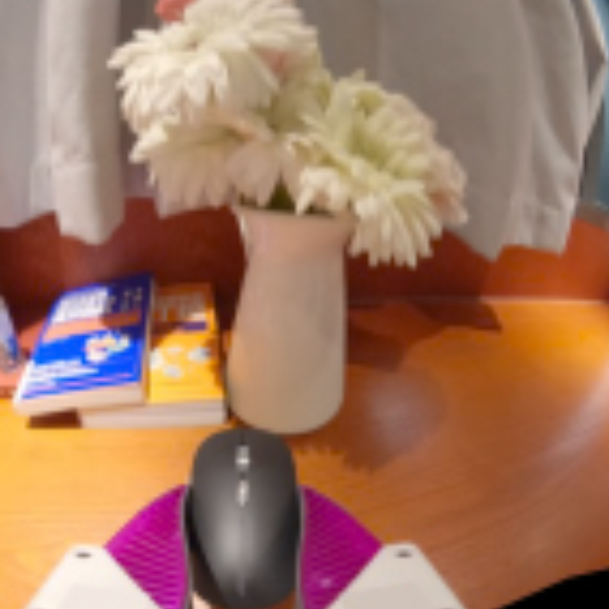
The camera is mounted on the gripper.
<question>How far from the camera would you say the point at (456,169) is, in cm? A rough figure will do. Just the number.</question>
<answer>22</answer>
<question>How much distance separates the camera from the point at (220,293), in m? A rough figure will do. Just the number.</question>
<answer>0.52</answer>
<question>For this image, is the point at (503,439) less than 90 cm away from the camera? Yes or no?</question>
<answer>Yes</answer>
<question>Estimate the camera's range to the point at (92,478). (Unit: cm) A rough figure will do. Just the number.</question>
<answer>28</answer>
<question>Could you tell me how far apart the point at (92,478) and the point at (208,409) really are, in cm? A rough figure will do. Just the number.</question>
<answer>13</answer>
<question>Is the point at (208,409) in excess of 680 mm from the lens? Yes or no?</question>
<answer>No</answer>
